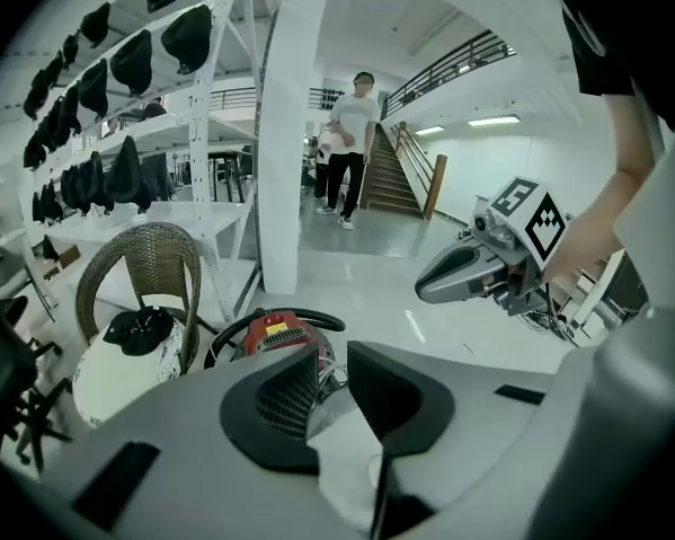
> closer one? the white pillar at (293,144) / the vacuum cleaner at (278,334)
The vacuum cleaner is nearer.
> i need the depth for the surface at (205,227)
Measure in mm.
It's roughly 465 mm from the lens.
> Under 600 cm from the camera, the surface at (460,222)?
yes
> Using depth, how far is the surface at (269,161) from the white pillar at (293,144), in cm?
I'd say 15.6 cm.
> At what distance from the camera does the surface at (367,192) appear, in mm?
The surface at (367,192) sits about 2824 mm away.
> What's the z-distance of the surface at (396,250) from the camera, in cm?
Roughly 149.3 cm.
